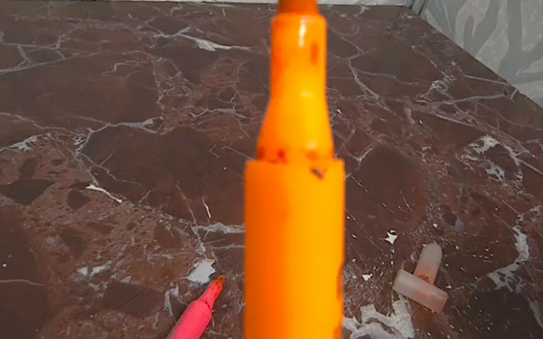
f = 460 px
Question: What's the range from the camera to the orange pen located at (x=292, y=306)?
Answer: roughly 2.4 inches

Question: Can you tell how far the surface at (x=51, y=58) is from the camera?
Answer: roughly 17.0 inches

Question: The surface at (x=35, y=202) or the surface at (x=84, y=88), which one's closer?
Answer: the surface at (x=35, y=202)

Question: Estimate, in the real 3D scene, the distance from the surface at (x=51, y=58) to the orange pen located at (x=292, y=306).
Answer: roughly 17.3 inches

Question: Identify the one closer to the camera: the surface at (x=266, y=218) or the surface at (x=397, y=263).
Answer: the surface at (x=266, y=218)

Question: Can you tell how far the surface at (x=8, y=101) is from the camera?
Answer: roughly 14.9 inches

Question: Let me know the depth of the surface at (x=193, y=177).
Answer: roughly 14.4 inches

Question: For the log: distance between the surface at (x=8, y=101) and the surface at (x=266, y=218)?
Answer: roughly 15.1 inches

